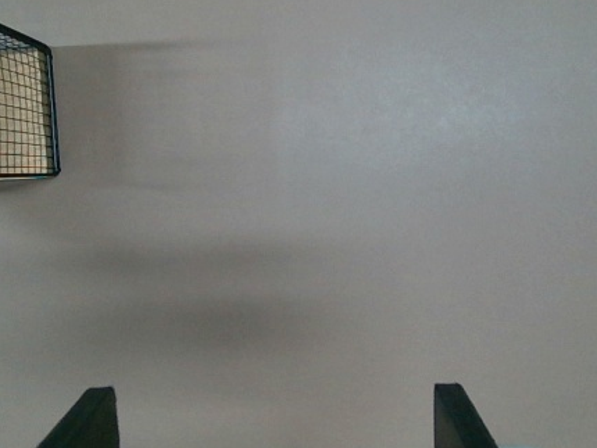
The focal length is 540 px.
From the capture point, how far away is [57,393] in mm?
700

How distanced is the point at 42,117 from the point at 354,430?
0.536 metres

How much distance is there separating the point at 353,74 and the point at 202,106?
0.605ft

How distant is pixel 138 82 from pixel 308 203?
0.829 feet

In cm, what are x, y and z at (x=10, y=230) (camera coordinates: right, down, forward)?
(-36.1, 0.8, 68.0)

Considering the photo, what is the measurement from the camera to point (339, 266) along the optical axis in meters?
0.650

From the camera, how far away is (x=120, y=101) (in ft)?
2.131

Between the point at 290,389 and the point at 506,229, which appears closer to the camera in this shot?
the point at 506,229

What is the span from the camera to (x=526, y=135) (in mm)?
614

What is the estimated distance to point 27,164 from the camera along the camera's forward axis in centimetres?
61.4

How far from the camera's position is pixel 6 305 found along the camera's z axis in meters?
0.692

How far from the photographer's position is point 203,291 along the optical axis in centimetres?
66.8

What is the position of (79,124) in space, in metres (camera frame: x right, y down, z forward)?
(-0.267, -0.123, 0.657)

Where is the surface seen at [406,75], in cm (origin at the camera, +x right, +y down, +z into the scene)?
(12.6, -17.4, 61.7)

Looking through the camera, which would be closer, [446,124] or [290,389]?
[446,124]

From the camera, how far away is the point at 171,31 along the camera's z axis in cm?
63.4

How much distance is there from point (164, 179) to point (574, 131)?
488 mm

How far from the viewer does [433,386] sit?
0.657 meters

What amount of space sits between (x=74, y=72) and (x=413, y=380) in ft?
1.829

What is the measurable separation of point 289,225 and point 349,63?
0.205m
